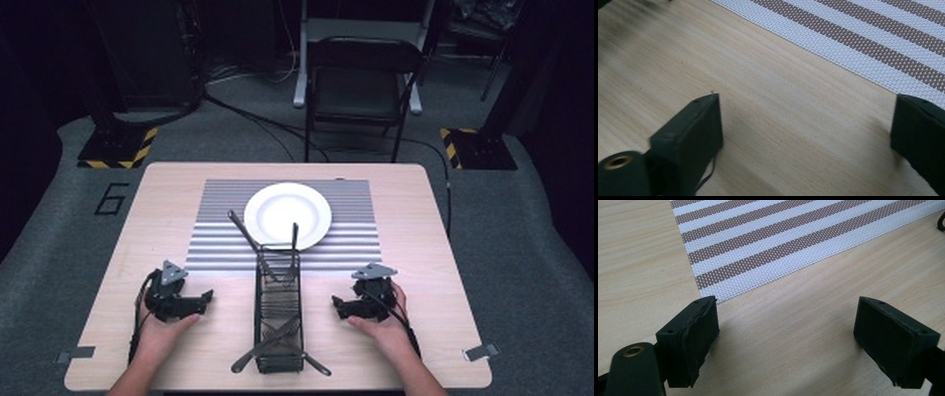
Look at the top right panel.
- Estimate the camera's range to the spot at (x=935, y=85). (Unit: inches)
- 4.2 inches
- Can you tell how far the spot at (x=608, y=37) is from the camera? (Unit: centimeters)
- 13.8 centimeters
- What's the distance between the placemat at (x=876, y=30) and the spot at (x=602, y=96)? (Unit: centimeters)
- 15.7 centimeters
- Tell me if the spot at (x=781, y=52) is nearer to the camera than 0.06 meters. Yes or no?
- no
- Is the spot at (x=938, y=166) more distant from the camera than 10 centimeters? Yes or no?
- no
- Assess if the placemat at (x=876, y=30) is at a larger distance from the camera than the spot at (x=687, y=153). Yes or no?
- yes
